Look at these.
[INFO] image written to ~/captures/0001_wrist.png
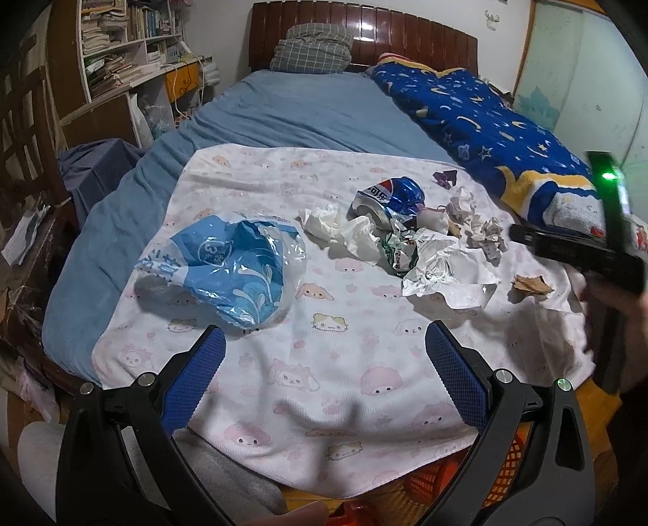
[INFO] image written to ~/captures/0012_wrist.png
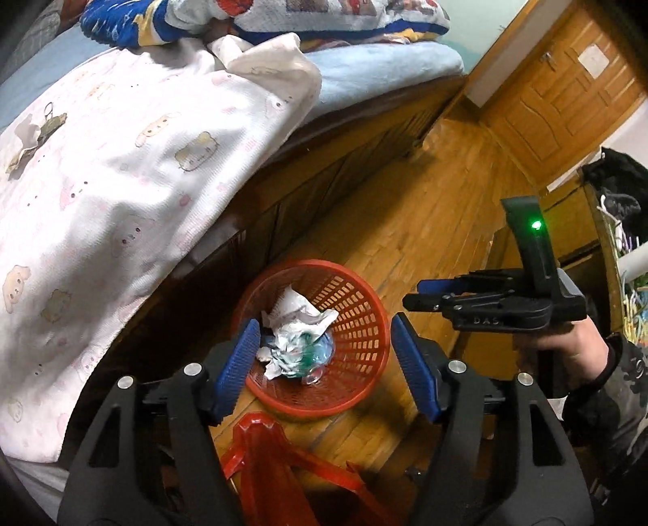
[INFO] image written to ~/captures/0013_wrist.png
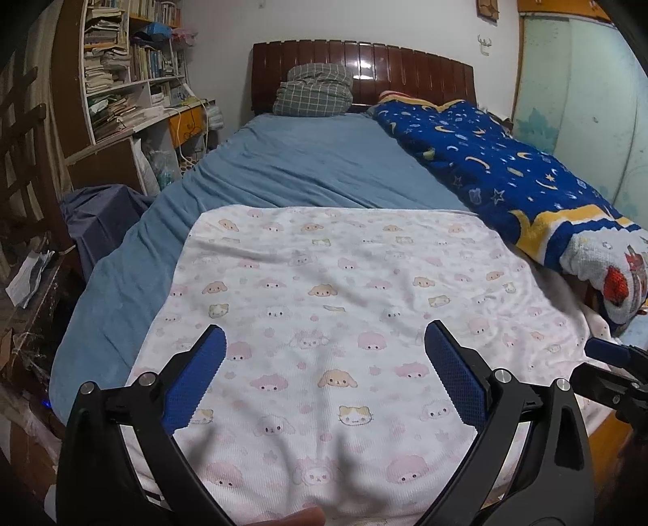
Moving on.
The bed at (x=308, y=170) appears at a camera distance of 672 mm.
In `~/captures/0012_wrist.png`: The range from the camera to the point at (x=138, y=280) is 137 mm.
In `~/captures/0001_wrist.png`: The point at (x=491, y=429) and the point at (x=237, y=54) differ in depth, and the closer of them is the point at (x=491, y=429).
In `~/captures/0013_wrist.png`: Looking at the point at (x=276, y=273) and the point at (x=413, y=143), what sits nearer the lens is the point at (x=276, y=273).
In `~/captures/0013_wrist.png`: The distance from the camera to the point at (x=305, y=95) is 1264 mm.
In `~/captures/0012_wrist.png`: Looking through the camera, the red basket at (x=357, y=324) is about 519 mm away.
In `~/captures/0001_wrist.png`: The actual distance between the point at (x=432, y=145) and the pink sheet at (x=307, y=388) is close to 701 mm.
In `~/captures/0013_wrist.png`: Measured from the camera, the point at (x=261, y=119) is 1275 mm away.
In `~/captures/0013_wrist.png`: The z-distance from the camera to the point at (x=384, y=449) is 151 mm.
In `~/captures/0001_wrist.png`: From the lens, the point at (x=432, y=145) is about 619 mm away.
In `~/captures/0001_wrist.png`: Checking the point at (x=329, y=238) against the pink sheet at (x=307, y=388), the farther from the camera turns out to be the point at (x=329, y=238).
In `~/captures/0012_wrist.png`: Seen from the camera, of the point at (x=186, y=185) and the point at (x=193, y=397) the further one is the point at (x=186, y=185).
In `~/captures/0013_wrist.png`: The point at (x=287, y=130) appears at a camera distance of 1049 mm.
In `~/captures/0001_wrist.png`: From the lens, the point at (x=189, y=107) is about 1289 mm away.
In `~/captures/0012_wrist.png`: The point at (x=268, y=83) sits 151 mm from the camera.
